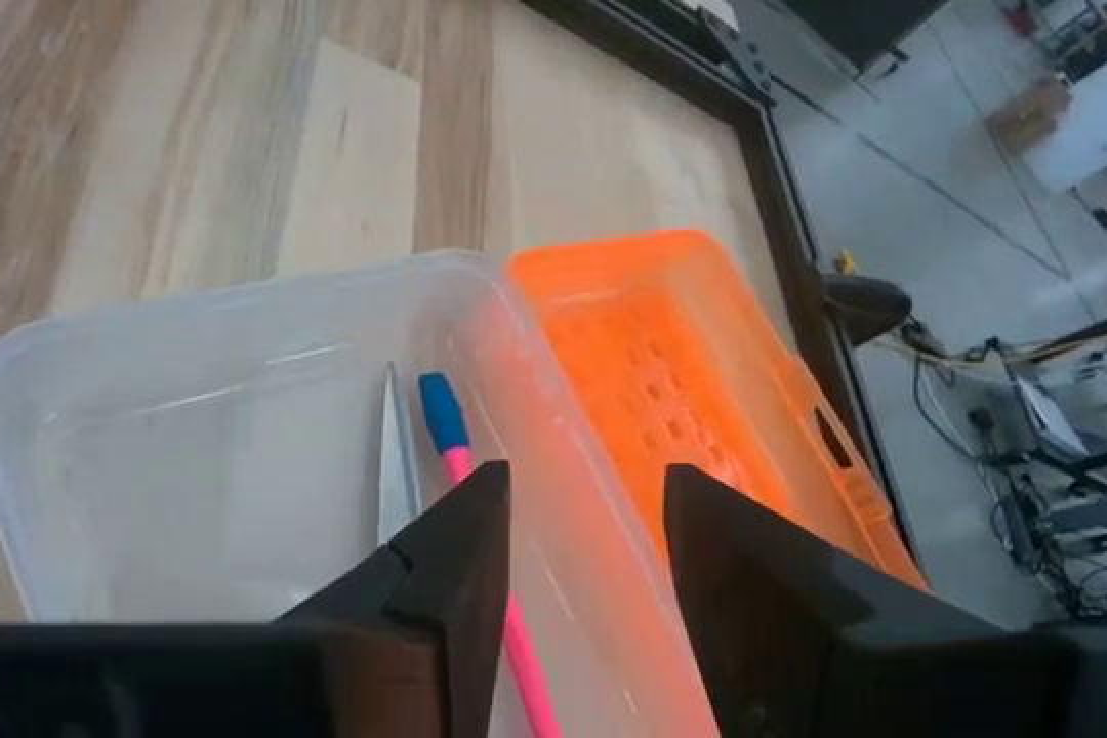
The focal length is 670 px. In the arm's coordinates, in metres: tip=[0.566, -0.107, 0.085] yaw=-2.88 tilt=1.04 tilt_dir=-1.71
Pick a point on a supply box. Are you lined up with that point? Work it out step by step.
Supply box: at (113, 370)
Spot straight below the gripper: (370, 600)
Gap right in the image ≈ -0.073 m
Gap up in the image ≈ 0.039 m
Image right, in the arm's axes = (cos(yaw), sin(yaw)) = (cos(-2.88), sin(-2.88)) = (-0.966, -0.259)
Image up, in the arm's axes = (-sin(yaw), cos(yaw)) = (0.259, -0.966)
Move = gap right * image right + gap up * image up = -0.073 * (-0.966, -0.259) + 0.039 * (0.259, -0.966) = (0.081, -0.019) m
Target = tip + move = (0.566, -0.107) + (0.081, -0.019) = (0.647, -0.126) m
Length of the move = sqrt(0.081^2 + (-0.019)^2) = 0.083 m
Lined up (within 0.02 m)? 0.083 >= 0.02, so no
